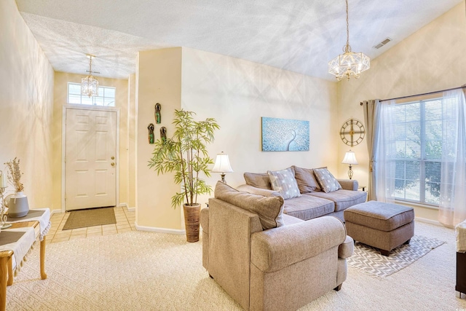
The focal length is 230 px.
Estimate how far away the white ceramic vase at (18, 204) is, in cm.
193.8
